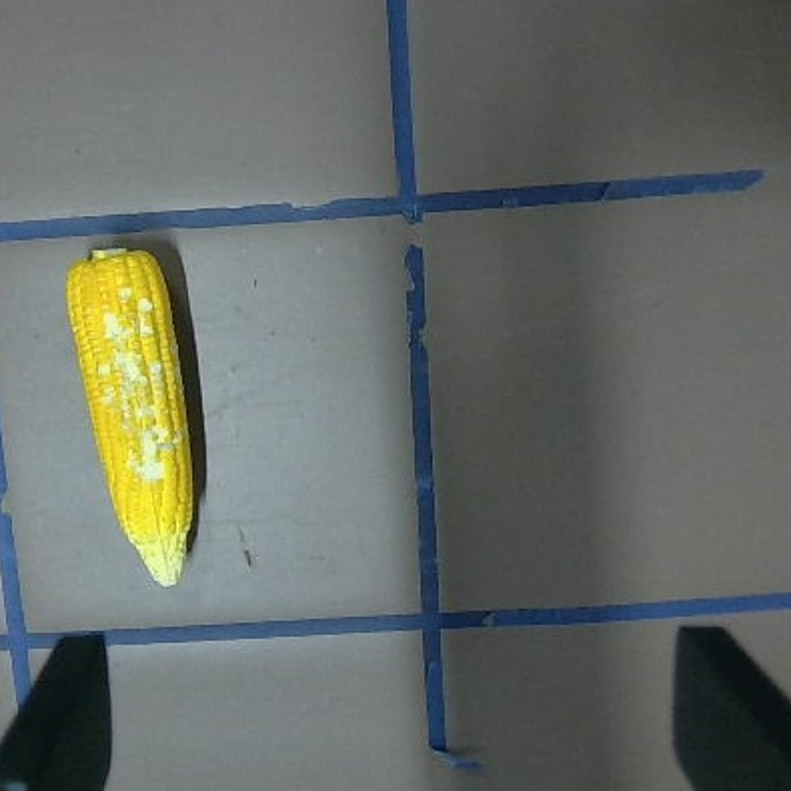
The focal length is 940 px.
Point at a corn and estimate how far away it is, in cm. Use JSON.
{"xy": [117, 295], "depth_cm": 45.7}
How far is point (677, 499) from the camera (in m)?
0.518
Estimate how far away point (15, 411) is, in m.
0.518
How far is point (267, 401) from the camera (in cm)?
51.3
